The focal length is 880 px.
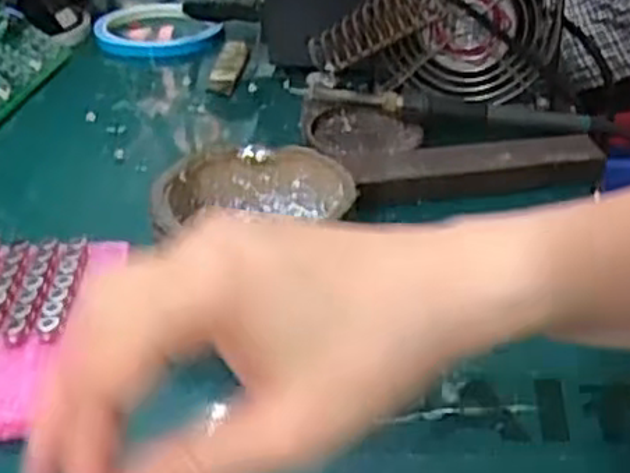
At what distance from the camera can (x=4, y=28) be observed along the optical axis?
601 mm

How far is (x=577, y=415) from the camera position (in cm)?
34.4

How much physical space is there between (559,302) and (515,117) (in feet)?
0.915

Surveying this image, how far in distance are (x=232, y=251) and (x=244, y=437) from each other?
0.051 metres

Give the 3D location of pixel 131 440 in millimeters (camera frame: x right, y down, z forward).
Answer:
(-48, 54, 259)

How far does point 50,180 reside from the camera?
50.3 cm

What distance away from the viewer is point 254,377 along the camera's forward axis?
0.255m

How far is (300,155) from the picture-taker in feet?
1.431

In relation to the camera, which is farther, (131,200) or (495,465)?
(131,200)

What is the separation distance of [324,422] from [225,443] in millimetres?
27

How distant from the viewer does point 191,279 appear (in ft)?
0.845

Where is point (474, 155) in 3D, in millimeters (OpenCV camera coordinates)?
(89, -45, 483)

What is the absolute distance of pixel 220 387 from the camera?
0.255 m

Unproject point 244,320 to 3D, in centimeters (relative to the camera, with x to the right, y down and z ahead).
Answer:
(-1.8, 2.2, 25.4)

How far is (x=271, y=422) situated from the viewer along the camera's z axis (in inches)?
10.08

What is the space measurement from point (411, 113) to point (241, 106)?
0.118 m

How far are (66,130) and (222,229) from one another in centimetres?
31.3

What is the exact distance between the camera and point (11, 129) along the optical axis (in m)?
0.551

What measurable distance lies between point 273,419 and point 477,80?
13.69 inches

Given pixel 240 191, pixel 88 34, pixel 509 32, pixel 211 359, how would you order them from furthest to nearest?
pixel 88 34
pixel 509 32
pixel 240 191
pixel 211 359

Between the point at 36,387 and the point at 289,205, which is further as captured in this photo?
the point at 289,205

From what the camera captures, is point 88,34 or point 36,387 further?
point 88,34

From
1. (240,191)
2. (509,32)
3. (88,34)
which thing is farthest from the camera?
(88,34)
